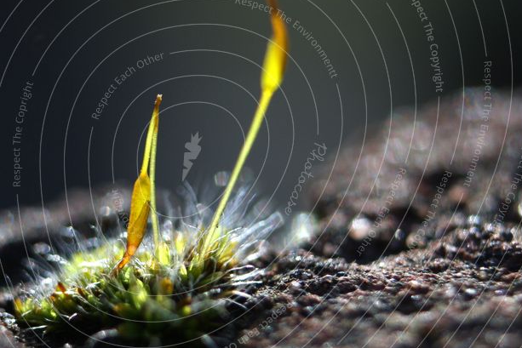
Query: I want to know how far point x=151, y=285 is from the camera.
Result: 1.5 inches
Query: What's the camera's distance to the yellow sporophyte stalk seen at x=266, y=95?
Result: 1.4 inches
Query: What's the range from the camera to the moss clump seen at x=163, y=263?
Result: 1.6 inches
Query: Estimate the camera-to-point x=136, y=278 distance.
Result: 1.5 inches
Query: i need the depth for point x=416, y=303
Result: 1.5 inches
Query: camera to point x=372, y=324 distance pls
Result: 1.5 inches
